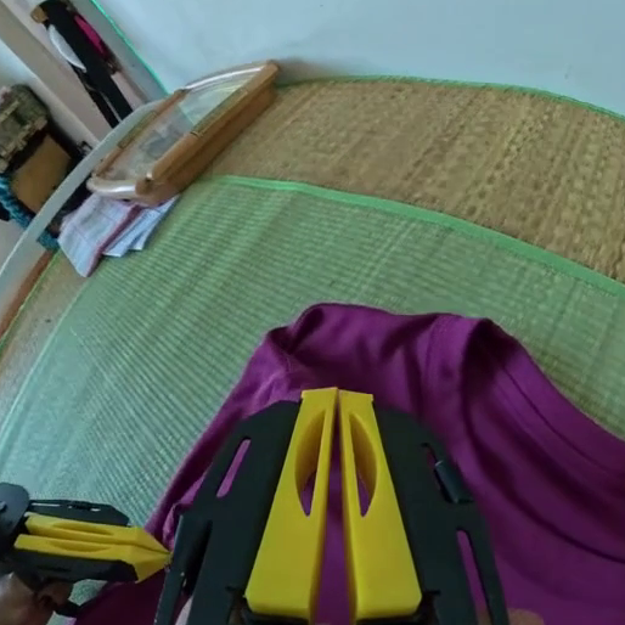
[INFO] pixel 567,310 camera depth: 11 inches
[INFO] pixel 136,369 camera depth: 19 inches
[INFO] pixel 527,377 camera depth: 10 inches
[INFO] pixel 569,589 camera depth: 6 inches
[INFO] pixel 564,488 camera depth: 8 inches
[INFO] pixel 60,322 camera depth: 27 inches
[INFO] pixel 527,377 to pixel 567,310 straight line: 4 inches
